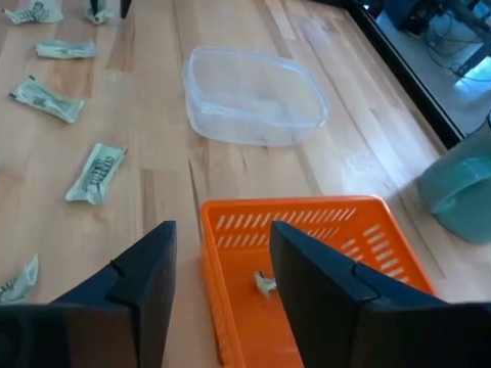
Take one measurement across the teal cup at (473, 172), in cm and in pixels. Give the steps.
True size ~ 10.9 cm
Opposite edges: (473, 133), (473, 241)
Apparent size = 241 - 133 = 108 px
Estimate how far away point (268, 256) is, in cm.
26.4
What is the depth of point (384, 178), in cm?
36.6
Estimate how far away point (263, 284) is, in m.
0.241
